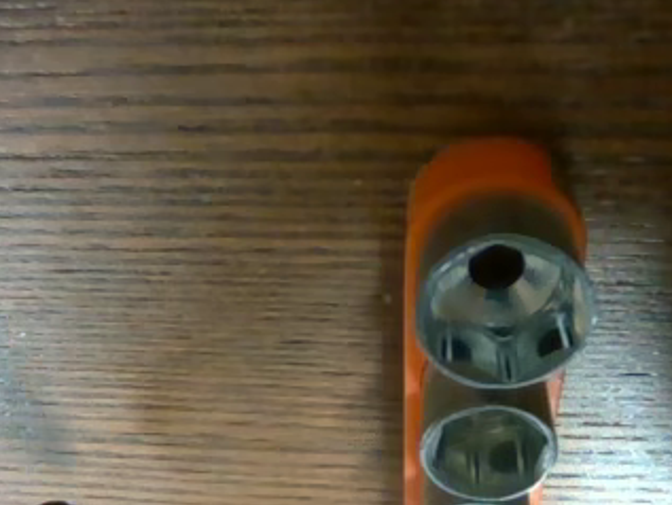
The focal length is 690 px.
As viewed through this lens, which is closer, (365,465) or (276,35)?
(276,35)

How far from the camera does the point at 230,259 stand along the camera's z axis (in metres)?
0.086

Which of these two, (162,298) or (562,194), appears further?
(162,298)

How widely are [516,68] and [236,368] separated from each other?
0.053 m

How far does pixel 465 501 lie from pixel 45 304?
60mm

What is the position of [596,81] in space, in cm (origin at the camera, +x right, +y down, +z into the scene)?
(2.7, -1.7, 6.9)

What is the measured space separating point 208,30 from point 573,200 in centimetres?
4.2

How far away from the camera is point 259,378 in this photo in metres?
0.095

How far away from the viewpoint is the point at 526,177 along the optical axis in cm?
6.5

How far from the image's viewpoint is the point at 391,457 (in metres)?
0.099

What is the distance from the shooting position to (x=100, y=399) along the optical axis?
101mm

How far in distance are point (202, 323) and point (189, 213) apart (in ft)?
0.052

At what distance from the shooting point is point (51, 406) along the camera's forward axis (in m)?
0.103

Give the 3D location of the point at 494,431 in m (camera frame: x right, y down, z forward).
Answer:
(0.016, 0.018, 0.067)

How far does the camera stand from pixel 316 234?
83mm

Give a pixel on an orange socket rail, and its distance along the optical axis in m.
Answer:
(484, 395), 0.064 m

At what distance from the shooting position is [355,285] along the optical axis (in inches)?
3.35

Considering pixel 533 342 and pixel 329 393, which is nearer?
pixel 533 342
